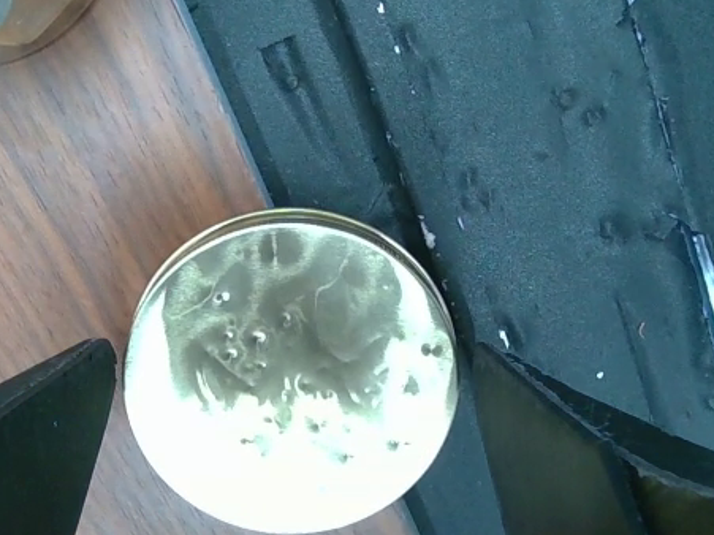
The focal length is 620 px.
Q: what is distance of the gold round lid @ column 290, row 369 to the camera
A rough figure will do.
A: The gold round lid @ column 290, row 369 sits about 14 centimeters away.
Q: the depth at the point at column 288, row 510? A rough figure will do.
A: 14 centimeters.
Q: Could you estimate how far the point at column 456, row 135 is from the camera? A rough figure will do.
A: Roughly 15 centimeters from the viewpoint.
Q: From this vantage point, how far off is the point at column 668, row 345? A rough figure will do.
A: Estimated at 16 centimeters.
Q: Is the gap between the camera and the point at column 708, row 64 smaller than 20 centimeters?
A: yes
